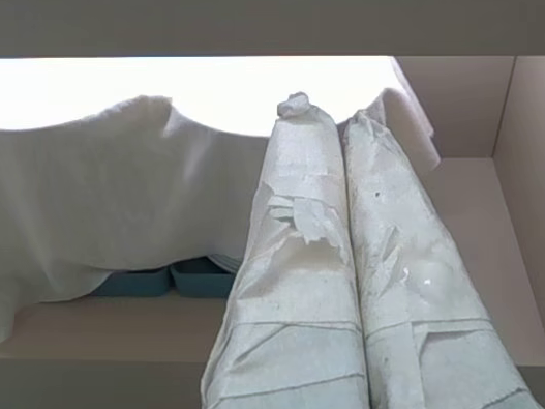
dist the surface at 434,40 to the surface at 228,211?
The surface at 434,40 and the surface at 228,211 are 321 mm apart.
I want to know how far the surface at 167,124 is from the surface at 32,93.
From the surface at 167,124 to the surface at 32,93 it is 151 mm.
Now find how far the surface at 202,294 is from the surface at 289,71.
The real-world distance between the surface at 289,71 and the surface at 202,294 is approximately 293 mm.
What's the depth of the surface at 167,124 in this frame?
Measured from the camera, the surface at 167,124 is 684 mm away.
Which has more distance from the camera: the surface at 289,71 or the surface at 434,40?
For the surface at 434,40 versus the surface at 289,71, the deeper object is the surface at 289,71.
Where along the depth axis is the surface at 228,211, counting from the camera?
The distance from the camera to the surface at 228,211 is 718 mm.
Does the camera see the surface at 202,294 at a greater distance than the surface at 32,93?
yes
